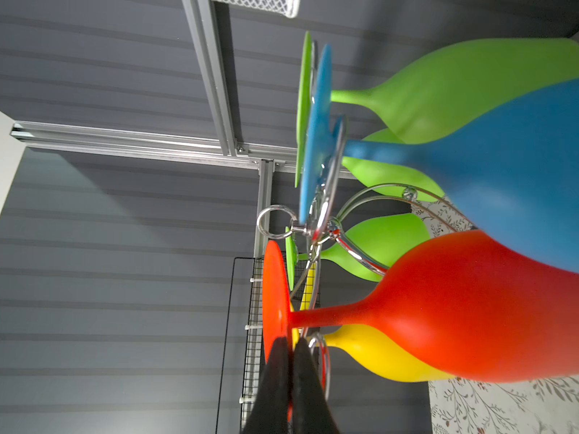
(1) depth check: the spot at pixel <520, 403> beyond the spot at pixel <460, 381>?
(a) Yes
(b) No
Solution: b
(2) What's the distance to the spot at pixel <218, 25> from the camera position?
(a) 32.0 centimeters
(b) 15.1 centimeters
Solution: a
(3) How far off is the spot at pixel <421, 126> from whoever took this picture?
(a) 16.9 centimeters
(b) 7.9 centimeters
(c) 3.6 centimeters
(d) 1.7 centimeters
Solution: a
